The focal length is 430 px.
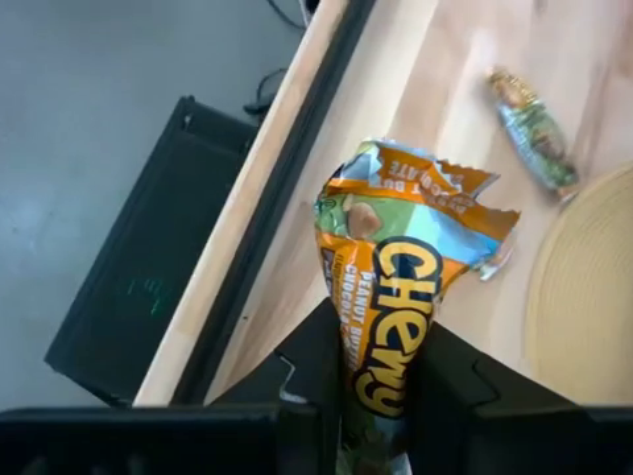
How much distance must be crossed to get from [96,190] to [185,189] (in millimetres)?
347

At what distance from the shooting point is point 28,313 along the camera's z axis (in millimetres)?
1054

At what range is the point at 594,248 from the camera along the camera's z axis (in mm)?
360

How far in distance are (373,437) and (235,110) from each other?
1.232 meters

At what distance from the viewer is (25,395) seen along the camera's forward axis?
3.334ft

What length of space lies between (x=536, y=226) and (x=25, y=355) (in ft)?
3.789

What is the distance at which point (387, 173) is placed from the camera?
0.291ft

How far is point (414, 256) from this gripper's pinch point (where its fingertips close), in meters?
0.035

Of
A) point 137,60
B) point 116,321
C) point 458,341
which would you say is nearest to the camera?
point 458,341

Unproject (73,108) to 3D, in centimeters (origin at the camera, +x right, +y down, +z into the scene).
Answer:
(-66.2, -35.0, 117.2)

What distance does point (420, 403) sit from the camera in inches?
3.01

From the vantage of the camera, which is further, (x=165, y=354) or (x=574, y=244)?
(x=574, y=244)

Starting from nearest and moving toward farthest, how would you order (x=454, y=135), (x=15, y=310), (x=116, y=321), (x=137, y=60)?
(x=454, y=135), (x=116, y=321), (x=15, y=310), (x=137, y=60)

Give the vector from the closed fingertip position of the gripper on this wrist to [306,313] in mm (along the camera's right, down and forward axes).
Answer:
(-20, 36, 207)

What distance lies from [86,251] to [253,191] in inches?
37.47

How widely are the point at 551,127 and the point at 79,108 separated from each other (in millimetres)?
1207

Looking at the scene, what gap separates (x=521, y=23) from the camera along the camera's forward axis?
399mm

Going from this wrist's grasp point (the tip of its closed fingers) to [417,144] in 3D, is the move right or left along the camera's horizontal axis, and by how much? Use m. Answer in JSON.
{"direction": "right", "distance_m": 0.072}

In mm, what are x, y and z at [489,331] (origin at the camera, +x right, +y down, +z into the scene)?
(137, 75, 333)

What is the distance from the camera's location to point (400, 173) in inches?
3.47

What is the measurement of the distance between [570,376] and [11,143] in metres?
1.336

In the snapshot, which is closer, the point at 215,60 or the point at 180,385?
the point at 180,385

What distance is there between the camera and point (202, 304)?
298mm

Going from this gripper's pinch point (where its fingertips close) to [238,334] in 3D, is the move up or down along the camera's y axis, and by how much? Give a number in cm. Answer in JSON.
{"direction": "down", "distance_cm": 4.9}

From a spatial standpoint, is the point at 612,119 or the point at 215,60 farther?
the point at 215,60

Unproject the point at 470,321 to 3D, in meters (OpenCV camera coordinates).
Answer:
(0.121, 0.066, 0.332)

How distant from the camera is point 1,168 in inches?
44.06
